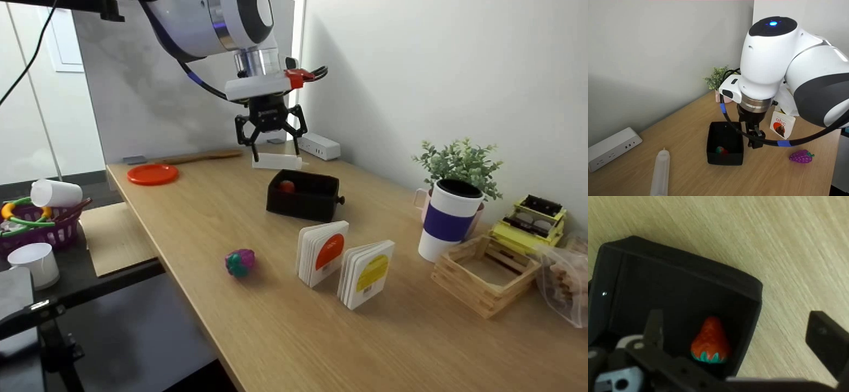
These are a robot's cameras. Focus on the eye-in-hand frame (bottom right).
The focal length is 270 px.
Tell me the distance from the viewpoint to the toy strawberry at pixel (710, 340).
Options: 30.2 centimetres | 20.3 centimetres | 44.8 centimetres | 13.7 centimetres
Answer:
30.2 centimetres
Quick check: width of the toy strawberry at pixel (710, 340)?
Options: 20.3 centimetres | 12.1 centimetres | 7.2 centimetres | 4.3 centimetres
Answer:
4.3 centimetres
